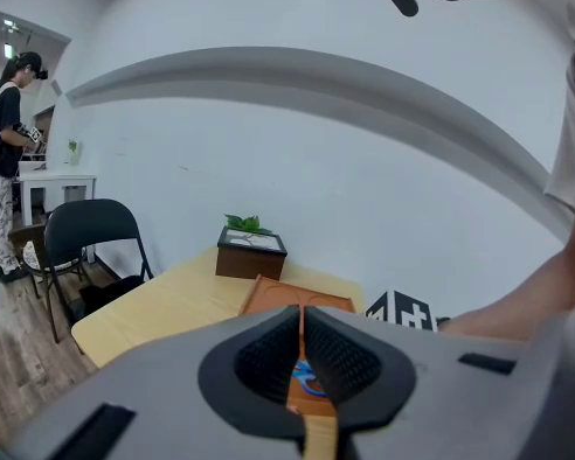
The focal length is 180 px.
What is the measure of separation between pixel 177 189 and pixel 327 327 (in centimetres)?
99.7

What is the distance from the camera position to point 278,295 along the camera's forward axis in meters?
0.41

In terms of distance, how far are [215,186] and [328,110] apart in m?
0.59

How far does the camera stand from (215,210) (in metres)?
0.80

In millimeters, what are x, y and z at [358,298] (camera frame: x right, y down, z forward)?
(257, 256, 600)

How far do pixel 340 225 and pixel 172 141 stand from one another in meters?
0.95

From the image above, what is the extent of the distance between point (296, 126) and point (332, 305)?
64.4 centimetres

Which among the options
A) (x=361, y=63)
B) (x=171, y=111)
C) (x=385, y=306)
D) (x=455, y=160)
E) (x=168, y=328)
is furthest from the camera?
(x=171, y=111)

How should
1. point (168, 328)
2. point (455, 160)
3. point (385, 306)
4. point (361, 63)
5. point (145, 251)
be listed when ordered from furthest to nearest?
1. point (145, 251)
2. point (455, 160)
3. point (361, 63)
4. point (168, 328)
5. point (385, 306)

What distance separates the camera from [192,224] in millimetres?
850

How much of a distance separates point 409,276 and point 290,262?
51.8 centimetres

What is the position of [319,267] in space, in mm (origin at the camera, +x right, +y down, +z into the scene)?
(134, 161, 726)

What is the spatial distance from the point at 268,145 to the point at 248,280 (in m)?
0.53

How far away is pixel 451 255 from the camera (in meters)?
0.58

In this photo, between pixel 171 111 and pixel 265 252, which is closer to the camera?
pixel 265 252

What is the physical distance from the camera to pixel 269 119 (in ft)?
2.14

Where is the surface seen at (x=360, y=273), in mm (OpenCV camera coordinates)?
(302, 186, 689)

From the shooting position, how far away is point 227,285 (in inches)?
19.96

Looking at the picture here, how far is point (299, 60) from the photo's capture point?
1.586ft

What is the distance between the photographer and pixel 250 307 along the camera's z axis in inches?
13.57

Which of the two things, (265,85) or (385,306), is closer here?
(385,306)

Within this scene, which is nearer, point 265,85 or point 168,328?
point 168,328

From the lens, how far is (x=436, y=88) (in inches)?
13.81
